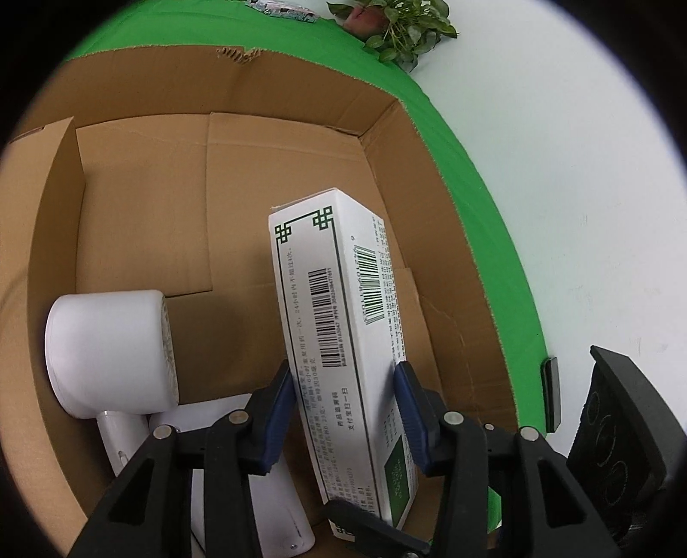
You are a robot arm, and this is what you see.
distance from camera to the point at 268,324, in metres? 0.146 m.
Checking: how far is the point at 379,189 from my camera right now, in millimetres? 248 mm.
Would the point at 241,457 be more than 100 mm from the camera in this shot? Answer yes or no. No.
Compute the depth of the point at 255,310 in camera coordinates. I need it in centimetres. 14.4 cm.
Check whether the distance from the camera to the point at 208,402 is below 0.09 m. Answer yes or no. No.
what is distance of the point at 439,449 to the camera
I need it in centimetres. 7.0 cm.
